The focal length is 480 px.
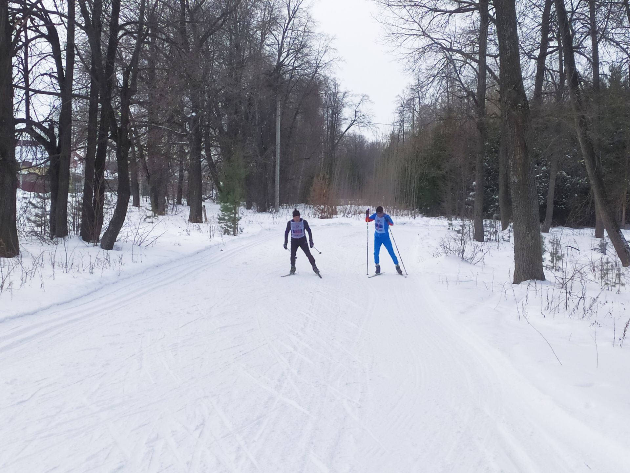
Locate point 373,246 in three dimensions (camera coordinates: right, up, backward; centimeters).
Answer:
(241, -41, -2003)

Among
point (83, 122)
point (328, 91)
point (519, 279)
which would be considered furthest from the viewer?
point (328, 91)

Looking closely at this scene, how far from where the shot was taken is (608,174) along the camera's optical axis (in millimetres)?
23969

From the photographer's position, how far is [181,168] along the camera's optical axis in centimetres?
2930

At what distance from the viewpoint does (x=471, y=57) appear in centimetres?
1526

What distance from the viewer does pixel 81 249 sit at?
12719 millimetres

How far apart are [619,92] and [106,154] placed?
18.7 m

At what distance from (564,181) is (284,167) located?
22189 millimetres

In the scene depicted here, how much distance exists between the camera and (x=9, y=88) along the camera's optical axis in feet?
36.4

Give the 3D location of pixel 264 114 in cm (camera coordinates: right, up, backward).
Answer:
(-387, 940, -3747)

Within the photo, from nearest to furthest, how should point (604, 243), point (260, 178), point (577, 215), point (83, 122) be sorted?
1. point (83, 122)
2. point (604, 243)
3. point (577, 215)
4. point (260, 178)

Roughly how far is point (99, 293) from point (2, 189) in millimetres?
4317

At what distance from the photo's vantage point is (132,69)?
13242 mm

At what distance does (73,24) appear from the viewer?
510 inches

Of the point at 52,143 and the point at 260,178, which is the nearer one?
the point at 52,143

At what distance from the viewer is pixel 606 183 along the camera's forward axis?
24.3m

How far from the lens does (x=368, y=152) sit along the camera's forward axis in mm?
74938

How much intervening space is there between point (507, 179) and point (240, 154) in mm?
12083

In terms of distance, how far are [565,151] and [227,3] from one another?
15.9 m

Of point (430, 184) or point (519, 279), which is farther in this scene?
point (430, 184)

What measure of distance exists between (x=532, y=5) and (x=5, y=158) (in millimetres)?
13488

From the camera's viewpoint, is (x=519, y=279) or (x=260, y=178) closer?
(x=519, y=279)

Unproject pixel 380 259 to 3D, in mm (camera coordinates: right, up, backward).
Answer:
(2098, -738, -15445)
